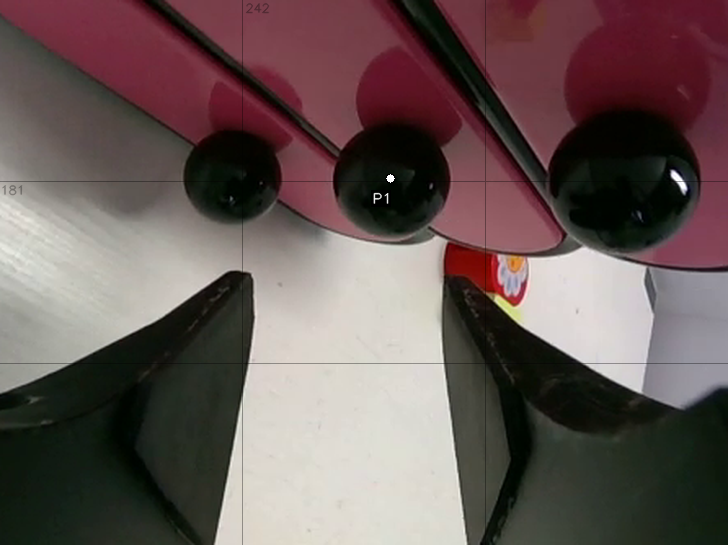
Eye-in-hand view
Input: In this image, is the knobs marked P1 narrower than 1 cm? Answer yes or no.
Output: no
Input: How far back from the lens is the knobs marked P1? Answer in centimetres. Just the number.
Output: 16.1
